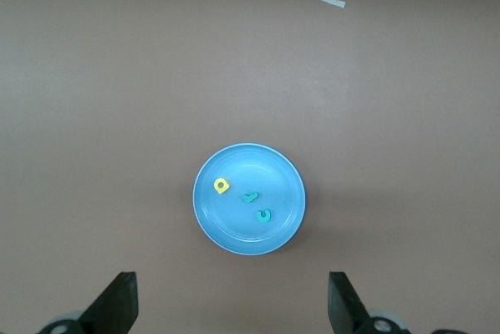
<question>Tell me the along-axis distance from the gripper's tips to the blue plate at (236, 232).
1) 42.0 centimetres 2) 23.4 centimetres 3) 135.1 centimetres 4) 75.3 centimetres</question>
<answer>1) 42.0 centimetres</answer>
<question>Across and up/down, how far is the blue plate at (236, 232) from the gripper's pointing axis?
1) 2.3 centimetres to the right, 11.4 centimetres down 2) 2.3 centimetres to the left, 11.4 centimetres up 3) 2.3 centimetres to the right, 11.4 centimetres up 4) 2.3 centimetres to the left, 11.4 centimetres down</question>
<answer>4) 2.3 centimetres to the left, 11.4 centimetres down</answer>
